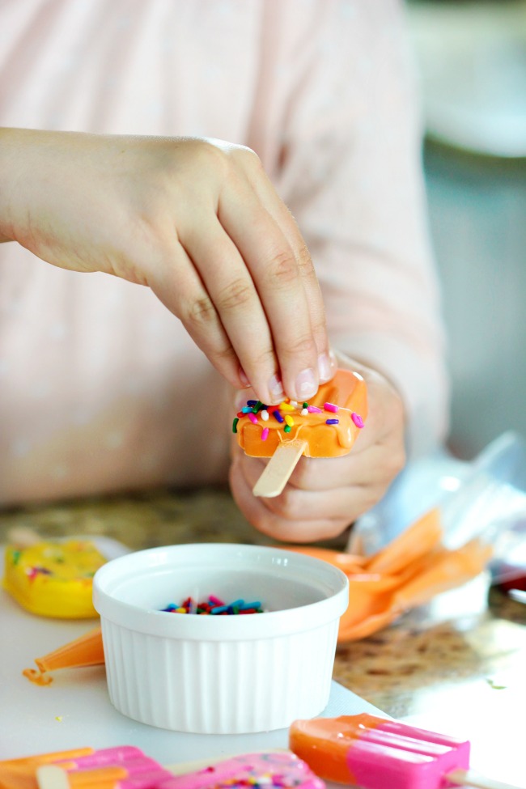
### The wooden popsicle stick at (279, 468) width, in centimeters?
I'd put it at 0.9 cm.

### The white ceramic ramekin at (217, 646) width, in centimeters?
I'd put it at 8.2 cm.

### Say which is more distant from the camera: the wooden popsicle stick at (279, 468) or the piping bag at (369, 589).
The piping bag is further away.

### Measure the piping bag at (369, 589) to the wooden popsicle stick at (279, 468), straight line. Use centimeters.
Around 11.0 cm.

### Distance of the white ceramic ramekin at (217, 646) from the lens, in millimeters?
About 472 mm.

